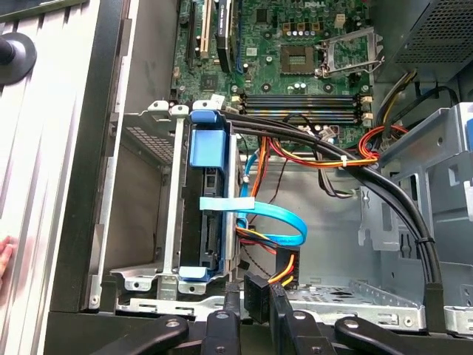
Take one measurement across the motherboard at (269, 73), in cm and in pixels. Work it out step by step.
True size ≈ 24.3 cm
Endpoints: (173, 73), (369, 73)
Size in pixels = 369 − 173 = 196 px
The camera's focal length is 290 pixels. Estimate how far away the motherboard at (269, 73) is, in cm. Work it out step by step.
Depth = focal length × true size / size in pixels = 290 × 24.3 / 196 = 36.0 cm
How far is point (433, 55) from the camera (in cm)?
30.6
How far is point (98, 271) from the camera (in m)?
0.179
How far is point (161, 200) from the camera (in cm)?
35.3
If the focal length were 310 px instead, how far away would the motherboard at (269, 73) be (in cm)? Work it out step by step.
Depth = focal length × true size / size in pixels = 310 × 24.3 / 196 = 38.4 cm
